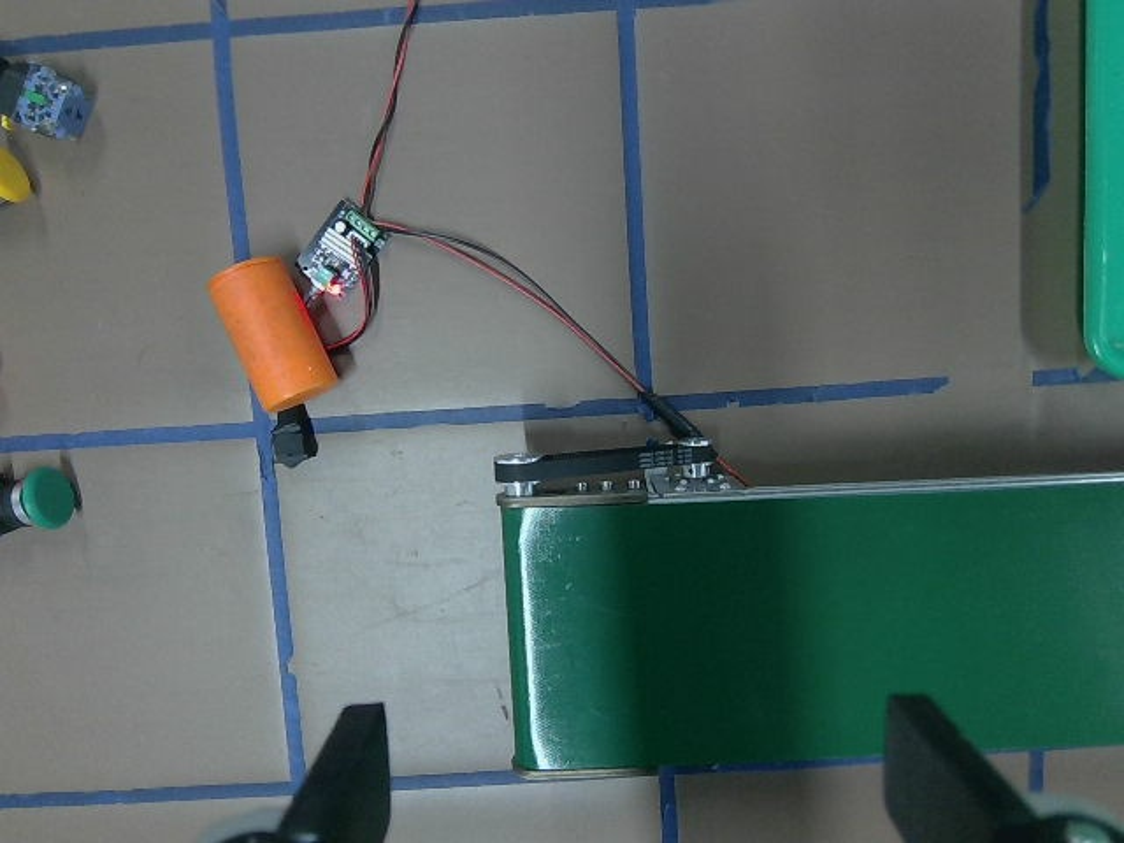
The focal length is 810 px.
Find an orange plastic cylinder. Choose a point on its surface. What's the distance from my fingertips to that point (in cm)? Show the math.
Where the fingertips would meet: at (630, 716), depth ≈ 16.0 cm
Orange plastic cylinder: at (259, 306), depth ≈ 46.0 cm
Forward = object depth - fingertip depth = 46.0 - 16.0 = 30.0 cm
Right of the fingertips ≈ -18.6 cm
Down from the fingertips ≈ -12.4 cm
Straight-line distance = √(forward² + right² + down²) = √(30.0² + (-18.6)² + (-12.4)²) = 37.4 cm
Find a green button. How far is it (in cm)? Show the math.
Location: (48, 492)
Opposite edges: (48, 468), (48, 529)
Size in the image = 529 - 468 = 61 px
Actual size ≈ 3.8 cm
Distance = focal length × actual size / size in the image = 810 × 3.8 / 61 = 50.5 cm
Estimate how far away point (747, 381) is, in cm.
50.3
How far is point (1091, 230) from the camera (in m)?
0.47
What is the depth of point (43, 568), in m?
0.53
